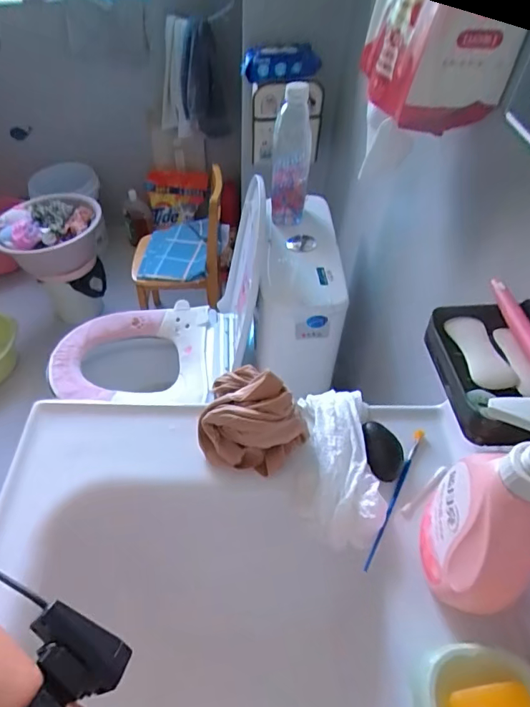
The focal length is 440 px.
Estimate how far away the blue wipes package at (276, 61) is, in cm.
106.3
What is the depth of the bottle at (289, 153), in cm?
84.2
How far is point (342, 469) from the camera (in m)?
0.441
